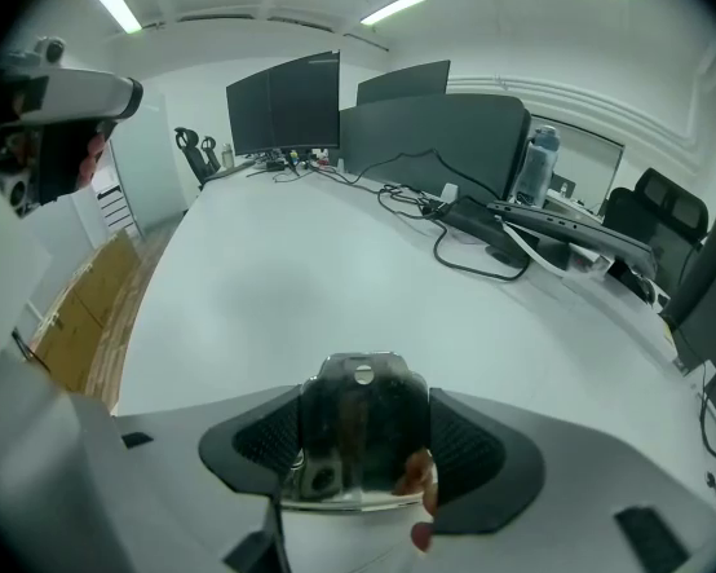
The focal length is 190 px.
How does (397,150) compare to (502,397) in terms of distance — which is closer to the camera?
(502,397)

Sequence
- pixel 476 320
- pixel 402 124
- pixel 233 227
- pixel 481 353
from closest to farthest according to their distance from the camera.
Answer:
pixel 481 353
pixel 476 320
pixel 233 227
pixel 402 124

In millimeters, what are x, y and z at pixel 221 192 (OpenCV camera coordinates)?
(-504, -349, 608)

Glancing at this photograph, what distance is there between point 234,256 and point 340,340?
0.214m

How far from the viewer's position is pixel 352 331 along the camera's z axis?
0.528ft

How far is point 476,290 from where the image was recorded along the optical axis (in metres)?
0.198

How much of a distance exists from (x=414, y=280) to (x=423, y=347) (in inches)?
3.40

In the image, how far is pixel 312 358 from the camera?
142 mm

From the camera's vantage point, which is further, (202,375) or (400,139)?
(400,139)

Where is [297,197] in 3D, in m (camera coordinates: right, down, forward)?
(-0.156, -0.230, 0.473)

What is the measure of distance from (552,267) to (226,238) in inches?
18.68

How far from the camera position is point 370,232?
30.5 centimetres

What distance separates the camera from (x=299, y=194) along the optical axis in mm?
494

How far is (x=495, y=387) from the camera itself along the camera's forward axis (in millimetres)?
116

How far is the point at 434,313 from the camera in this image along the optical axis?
17.4 cm

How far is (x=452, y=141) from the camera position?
0.345 metres

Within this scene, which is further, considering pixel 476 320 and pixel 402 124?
pixel 402 124

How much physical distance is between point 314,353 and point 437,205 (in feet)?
1.302

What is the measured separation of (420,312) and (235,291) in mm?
198

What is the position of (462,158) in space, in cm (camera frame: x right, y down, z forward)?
(22.0, -28.0, 34.7)

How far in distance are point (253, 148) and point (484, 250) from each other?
3.380 ft

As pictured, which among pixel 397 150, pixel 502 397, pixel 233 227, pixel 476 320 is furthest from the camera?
pixel 397 150

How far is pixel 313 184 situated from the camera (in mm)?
588
